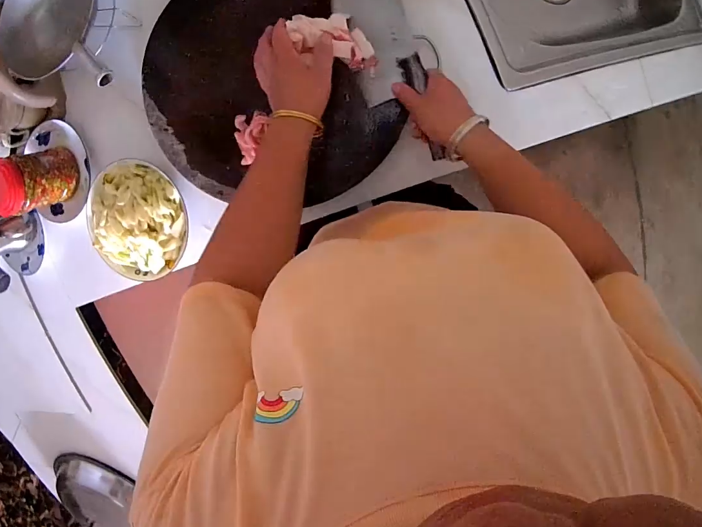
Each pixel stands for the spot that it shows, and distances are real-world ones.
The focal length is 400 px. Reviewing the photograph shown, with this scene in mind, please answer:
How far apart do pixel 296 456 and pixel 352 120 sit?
423 mm

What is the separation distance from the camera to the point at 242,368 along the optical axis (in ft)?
0.90

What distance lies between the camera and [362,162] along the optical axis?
513 millimetres

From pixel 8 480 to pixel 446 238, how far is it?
270.4cm

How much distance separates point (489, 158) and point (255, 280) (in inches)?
10.85

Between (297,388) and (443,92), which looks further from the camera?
(443,92)

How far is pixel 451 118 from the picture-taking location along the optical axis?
0.42 meters

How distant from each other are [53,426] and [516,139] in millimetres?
1305

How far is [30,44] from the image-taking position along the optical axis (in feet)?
1.30

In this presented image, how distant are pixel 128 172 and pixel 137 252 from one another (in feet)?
0.42

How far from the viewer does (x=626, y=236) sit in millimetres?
1336

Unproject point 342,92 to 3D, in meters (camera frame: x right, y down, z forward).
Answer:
(-0.008, -0.222, 0.483)

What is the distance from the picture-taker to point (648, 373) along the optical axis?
191 millimetres

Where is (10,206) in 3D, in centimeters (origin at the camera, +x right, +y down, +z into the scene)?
(-51.3, -8.0, 43.0)

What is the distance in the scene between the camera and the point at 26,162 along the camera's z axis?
450 millimetres

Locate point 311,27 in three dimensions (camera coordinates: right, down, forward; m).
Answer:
(-0.044, -0.294, 0.430)

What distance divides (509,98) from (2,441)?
2823 mm

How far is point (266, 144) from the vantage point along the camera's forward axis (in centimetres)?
41.3

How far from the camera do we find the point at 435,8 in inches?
17.83
